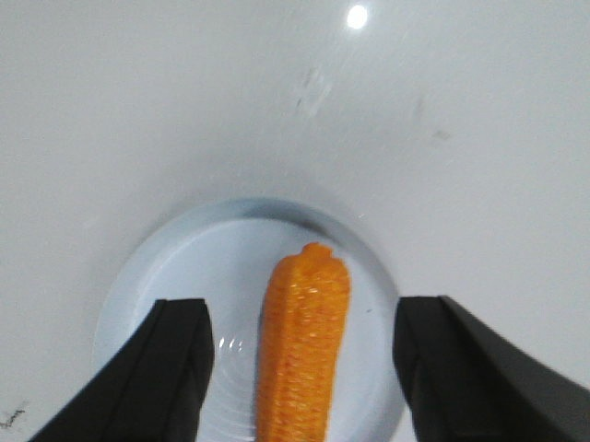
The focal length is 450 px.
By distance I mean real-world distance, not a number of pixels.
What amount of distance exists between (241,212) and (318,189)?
49mm

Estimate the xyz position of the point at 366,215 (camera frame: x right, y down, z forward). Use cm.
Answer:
(4.6, 0.3, 28.0)

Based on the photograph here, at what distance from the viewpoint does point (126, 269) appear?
269 mm

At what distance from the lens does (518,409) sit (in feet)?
0.236

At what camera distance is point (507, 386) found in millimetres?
76

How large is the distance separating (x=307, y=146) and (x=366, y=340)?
4.84 inches

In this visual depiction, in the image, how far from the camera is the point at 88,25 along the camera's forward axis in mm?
276

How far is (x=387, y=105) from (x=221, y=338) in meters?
0.175

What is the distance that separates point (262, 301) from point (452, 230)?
0.125 meters

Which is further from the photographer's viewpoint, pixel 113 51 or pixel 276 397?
pixel 113 51

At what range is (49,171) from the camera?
275mm

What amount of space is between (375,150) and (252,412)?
0.175 m

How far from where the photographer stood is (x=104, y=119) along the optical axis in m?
0.277

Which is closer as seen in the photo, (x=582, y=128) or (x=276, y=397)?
(x=276, y=397)

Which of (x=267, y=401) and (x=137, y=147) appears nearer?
(x=267, y=401)

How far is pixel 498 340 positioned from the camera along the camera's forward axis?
8.9 centimetres

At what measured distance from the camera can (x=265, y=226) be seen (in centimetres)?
27.4

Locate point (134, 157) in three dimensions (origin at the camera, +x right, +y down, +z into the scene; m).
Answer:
(-0.096, -0.032, 0.277)

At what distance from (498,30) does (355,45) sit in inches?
3.54

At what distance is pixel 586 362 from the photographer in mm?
283

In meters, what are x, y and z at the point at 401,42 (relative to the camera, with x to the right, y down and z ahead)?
(0.068, -0.104, 0.284)
